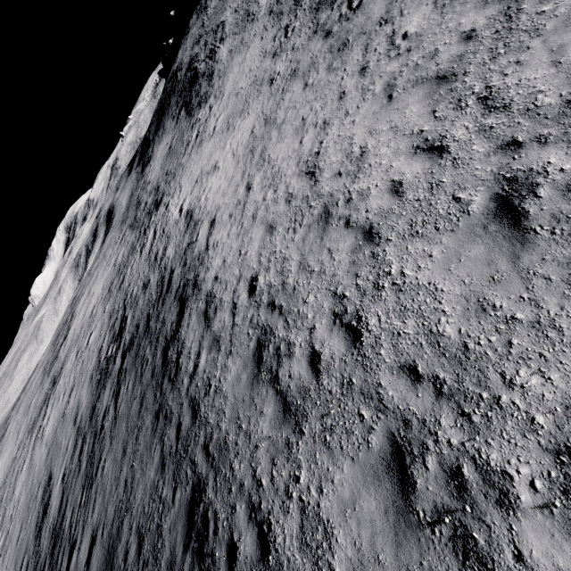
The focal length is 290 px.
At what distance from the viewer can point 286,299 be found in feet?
24.2

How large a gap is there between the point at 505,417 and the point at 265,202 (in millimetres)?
9386

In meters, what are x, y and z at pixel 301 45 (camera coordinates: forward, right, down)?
(15.88, 0.87, -13.37)

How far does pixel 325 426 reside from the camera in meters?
5.14

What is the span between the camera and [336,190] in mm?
7793

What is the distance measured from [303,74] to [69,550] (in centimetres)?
2464

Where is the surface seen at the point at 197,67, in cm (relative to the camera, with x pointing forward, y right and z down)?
(4084, -1257, -3121)

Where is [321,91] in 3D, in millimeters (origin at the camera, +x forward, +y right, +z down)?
(11359, 1438, -7721)

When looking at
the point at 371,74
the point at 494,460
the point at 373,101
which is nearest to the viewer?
the point at 494,460

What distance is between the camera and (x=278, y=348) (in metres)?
6.86

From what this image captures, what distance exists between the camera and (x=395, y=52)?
28.2 ft

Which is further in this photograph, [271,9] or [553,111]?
[271,9]

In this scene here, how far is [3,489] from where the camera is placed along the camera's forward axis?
28438 millimetres

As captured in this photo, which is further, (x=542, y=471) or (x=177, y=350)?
(x=177, y=350)

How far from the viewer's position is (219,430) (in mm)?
7359

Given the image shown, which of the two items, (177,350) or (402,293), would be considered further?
(177,350)

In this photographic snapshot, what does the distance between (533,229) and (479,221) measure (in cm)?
73

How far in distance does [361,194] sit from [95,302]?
3318 centimetres

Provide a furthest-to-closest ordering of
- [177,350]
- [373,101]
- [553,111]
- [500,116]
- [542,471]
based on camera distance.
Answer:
[177,350] → [373,101] → [500,116] → [553,111] → [542,471]

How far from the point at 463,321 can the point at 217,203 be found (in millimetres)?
13295

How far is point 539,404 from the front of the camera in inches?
127

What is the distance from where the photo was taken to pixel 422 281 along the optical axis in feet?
16.0

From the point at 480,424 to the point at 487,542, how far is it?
119 cm
